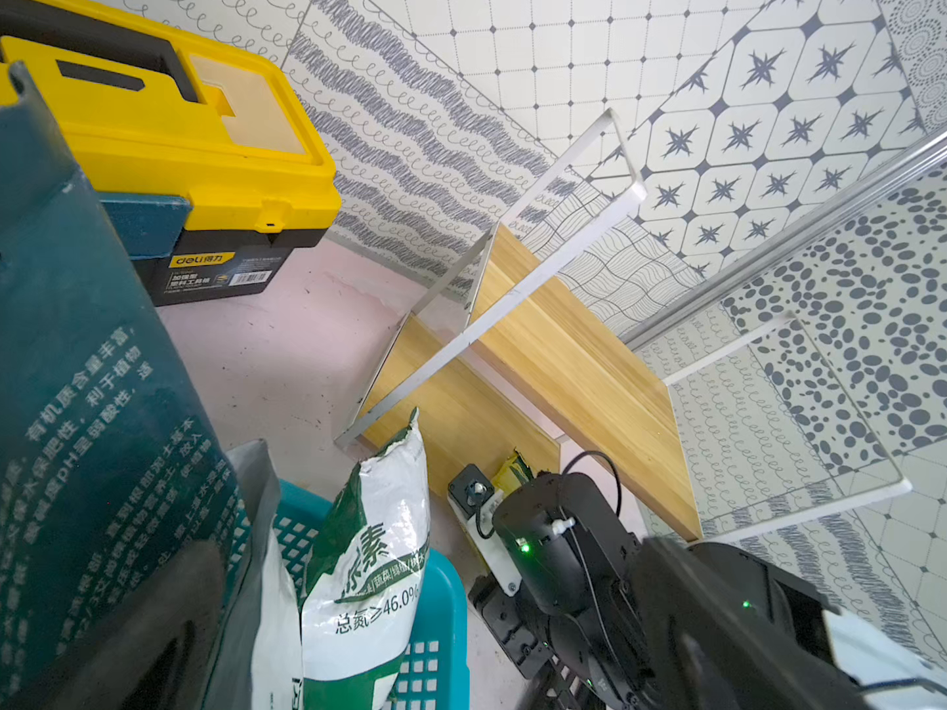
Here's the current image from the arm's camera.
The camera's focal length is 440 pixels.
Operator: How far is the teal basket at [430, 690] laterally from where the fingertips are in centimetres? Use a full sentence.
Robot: Taken left-right from the claw, the teal basket is located 0.1 cm to the right.
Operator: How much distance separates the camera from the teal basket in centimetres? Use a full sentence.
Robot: As far as I can tell, the teal basket is 30.2 cm from the camera.
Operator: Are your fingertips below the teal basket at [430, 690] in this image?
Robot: No.
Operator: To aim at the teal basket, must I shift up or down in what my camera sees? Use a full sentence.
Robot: In the wrist camera frame, the gripper points at the teal basket by going down.
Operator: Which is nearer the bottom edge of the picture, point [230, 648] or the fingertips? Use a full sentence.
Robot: Point [230, 648] is nearer the bottom of the picture than the fingertips.
